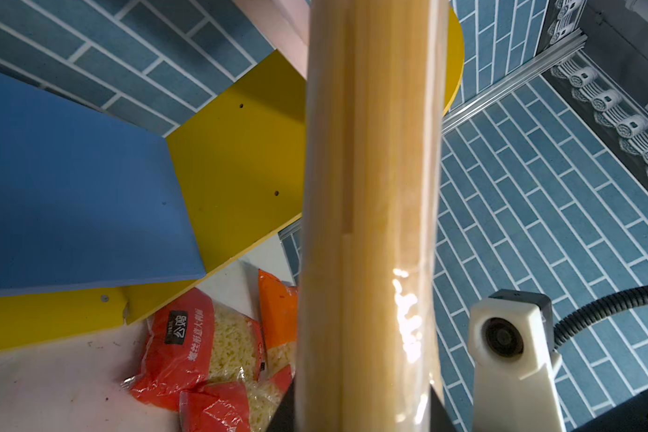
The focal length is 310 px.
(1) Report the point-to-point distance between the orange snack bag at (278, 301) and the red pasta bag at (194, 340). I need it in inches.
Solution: 9.0 inches
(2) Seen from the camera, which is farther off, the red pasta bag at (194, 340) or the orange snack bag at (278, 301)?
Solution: the orange snack bag
